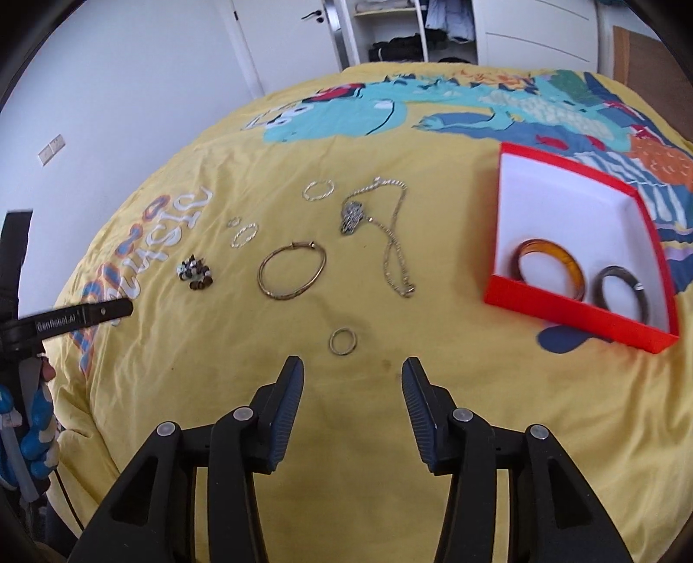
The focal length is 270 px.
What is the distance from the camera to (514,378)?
148mm

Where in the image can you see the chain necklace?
(392, 242)

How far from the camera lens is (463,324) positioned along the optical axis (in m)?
0.180

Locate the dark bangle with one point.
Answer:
(624, 292)

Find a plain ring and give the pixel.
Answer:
[342,340]

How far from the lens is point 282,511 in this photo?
4.99 inches

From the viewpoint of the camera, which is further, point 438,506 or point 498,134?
point 498,134

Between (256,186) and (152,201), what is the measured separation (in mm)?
339

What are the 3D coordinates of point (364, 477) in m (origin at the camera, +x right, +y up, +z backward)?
(0.007, -0.111, -0.135)

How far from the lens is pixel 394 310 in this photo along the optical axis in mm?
200

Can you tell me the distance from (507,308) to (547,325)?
0.036 m

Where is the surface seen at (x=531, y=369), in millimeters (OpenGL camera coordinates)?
(122, -50, -148)

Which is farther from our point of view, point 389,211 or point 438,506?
point 389,211

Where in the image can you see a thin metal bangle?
(292, 270)

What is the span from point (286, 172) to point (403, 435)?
0.367 metres

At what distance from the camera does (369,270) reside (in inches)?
9.01

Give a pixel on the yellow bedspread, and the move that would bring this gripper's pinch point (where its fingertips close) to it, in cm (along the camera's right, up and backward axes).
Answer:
[368,448], offset (0.9, -5.8, -1.7)

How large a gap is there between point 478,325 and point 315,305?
12.8cm

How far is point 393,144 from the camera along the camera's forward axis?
1.132 feet

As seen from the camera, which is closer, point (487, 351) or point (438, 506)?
point (438, 506)

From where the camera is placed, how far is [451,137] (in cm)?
33.1

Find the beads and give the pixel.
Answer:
(196, 272)

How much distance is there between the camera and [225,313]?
232 mm
